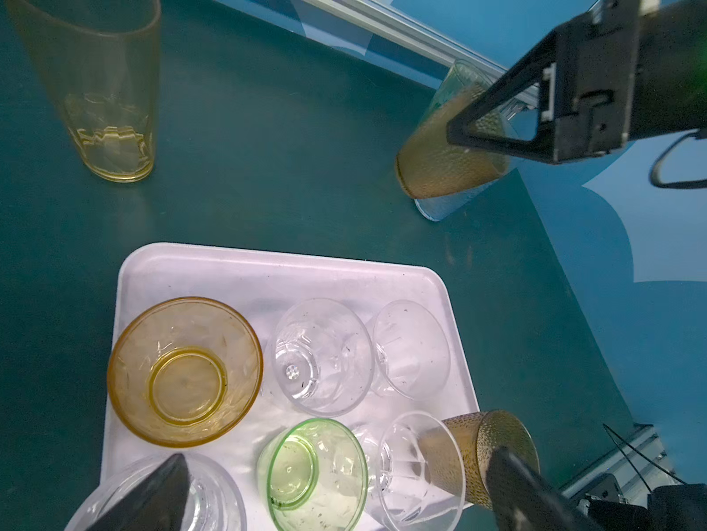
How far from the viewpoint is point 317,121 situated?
0.442 m

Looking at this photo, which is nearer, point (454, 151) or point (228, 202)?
point (454, 151)

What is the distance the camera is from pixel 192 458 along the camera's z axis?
0.153 m

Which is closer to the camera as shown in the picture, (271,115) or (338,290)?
(338,290)

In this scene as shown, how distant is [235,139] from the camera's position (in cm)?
35.6

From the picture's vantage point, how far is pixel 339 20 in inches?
20.43

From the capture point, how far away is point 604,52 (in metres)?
0.157

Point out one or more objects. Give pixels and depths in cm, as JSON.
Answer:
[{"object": "lilac tray", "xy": [286, 275], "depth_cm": 31.3}]

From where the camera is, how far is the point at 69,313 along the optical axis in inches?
8.36

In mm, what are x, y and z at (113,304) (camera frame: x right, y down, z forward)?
(-195, 30, 229)

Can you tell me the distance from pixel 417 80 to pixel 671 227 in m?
0.530

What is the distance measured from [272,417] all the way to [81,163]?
272 millimetres

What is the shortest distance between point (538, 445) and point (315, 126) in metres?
0.521

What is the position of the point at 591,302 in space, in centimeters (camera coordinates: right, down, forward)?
(48.0, 7.2, 62.6)

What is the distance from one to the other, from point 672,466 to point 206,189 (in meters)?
0.865

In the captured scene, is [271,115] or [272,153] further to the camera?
[271,115]

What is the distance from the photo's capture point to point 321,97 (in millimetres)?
470

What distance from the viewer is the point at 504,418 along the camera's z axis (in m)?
0.265
